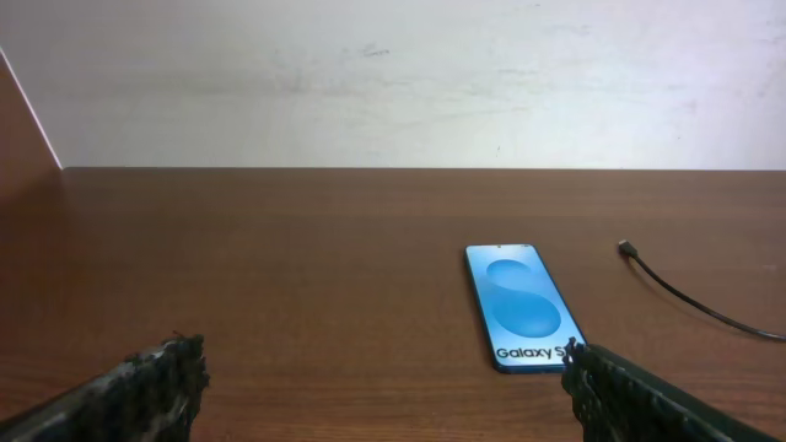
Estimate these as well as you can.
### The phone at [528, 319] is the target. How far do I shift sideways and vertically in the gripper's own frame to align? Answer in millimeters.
Move the gripper 112 mm right and 145 mm down.

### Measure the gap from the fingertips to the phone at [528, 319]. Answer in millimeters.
Something like 263 mm.

